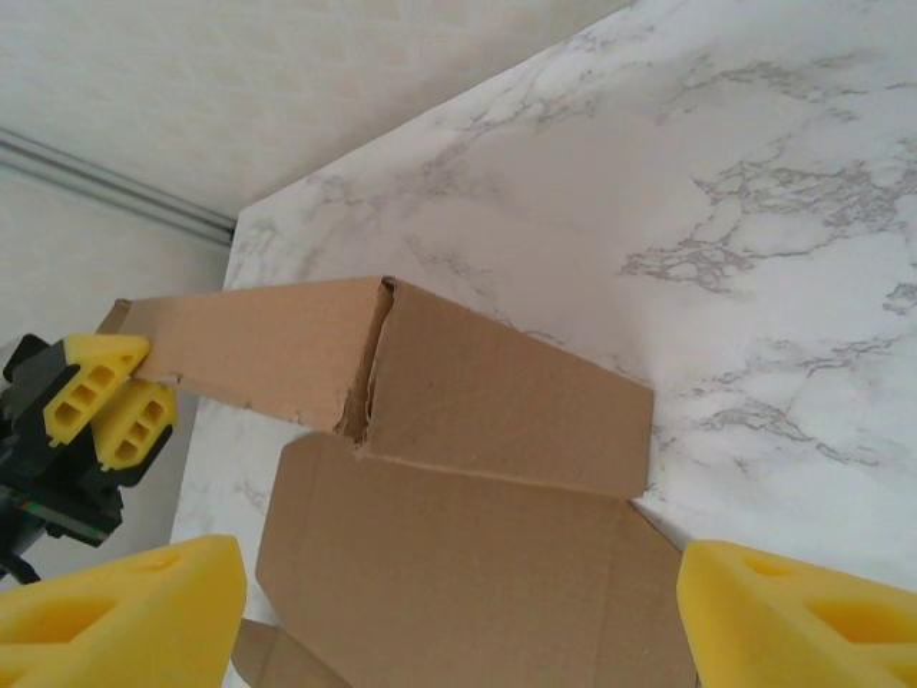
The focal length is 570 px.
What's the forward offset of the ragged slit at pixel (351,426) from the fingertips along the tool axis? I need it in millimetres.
Approximately 58 millimetres.
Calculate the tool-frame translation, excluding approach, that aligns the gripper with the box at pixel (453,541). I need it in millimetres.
5 millimetres to the left, then 171 millimetres down.
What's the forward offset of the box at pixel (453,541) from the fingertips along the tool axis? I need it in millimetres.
Approximately 187 millimetres.
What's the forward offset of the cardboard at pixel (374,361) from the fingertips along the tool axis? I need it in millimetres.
Approximately 68 millimetres.
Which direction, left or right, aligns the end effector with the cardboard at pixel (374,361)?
Left.
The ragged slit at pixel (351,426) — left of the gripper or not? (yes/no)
Yes.
